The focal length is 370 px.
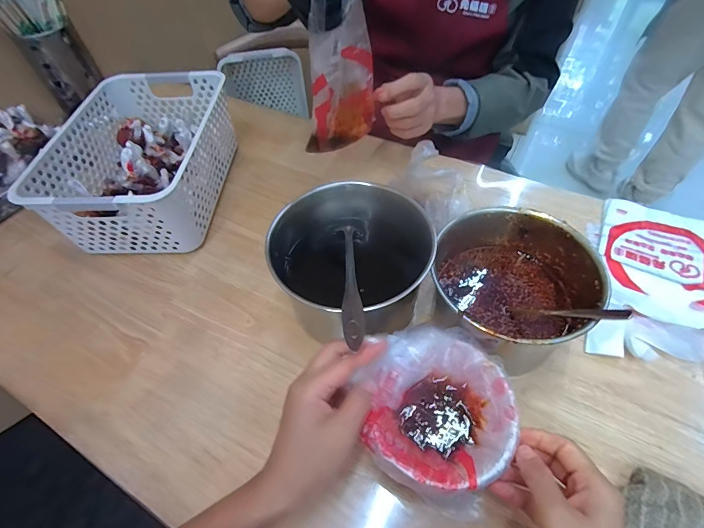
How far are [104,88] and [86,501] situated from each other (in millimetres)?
644

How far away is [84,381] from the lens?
420 millimetres

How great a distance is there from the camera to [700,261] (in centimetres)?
46.0

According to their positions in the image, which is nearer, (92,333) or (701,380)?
(701,380)

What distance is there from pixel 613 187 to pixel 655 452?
1386 mm

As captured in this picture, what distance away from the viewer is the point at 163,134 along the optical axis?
652 mm

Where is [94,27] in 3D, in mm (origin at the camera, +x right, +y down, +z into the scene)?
(-524, -483, 759)

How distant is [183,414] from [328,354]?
0.190 meters

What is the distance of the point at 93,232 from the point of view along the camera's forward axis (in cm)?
48.1

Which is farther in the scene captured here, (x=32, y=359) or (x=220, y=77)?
(x=220, y=77)

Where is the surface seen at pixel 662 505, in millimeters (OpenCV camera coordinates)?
(252, 196, 302)

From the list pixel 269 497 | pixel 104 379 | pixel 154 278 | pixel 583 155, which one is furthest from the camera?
pixel 583 155

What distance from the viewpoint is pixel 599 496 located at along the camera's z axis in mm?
257

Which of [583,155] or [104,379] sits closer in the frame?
[104,379]

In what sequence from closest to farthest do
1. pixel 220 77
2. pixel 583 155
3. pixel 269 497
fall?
pixel 269 497 < pixel 220 77 < pixel 583 155

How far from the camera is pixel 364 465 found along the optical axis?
0.351 metres

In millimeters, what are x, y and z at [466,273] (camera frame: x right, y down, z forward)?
(132, 11, 428)

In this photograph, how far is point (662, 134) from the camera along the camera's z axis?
125.9cm

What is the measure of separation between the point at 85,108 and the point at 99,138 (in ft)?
0.145

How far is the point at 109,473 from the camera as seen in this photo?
1.167 feet

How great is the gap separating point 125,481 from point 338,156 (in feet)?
1.694

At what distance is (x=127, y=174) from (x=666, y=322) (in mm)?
712

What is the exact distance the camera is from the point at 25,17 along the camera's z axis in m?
0.582
